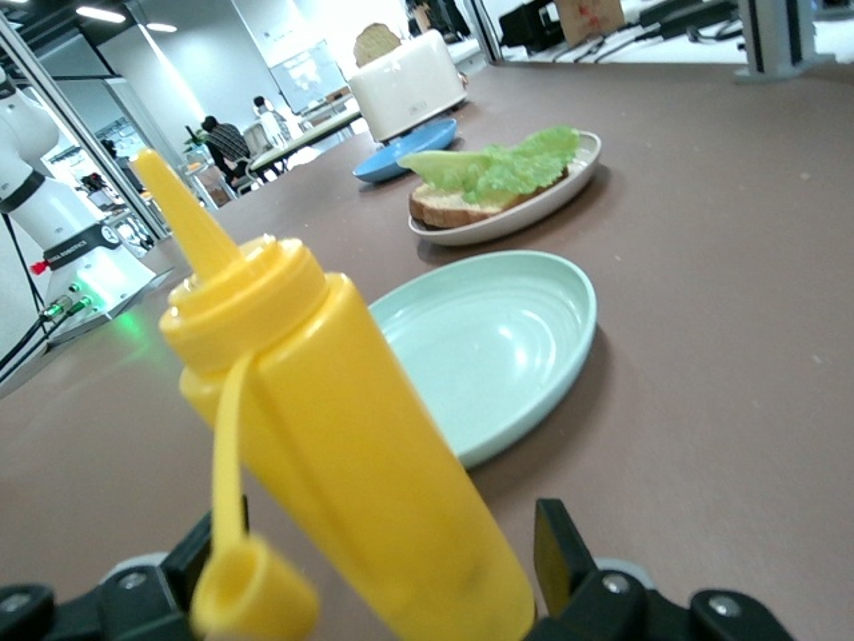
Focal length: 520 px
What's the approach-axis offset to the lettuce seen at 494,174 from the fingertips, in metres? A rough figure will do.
0.32 metres
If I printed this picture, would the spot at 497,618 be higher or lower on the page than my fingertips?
lower
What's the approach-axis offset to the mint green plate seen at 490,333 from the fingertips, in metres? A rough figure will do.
0.16 metres
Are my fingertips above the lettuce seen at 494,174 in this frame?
no
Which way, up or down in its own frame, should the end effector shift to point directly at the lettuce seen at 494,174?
up
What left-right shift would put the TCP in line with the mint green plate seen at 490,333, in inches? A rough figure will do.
right 2 inches
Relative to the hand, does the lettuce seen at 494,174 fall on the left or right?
right
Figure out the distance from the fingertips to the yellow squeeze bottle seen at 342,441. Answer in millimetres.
60 millimetres
